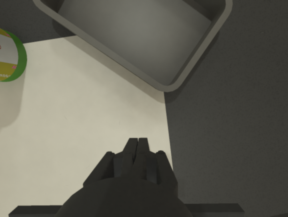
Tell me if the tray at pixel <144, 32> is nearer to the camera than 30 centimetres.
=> Yes.
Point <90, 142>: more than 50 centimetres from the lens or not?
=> No.
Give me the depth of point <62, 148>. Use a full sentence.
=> Relative to the camera, point <62, 148> sits at a depth of 22.9 centimetres.
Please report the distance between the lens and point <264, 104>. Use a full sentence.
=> Measured from the camera, point <264, 104> is 21.4 centimetres away.
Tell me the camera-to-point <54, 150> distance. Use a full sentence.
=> The depth of point <54, 150> is 22.9 centimetres.
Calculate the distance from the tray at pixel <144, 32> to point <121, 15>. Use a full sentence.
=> The tray at pixel <144, 32> and point <121, 15> sit about 3.7 centimetres from each other.
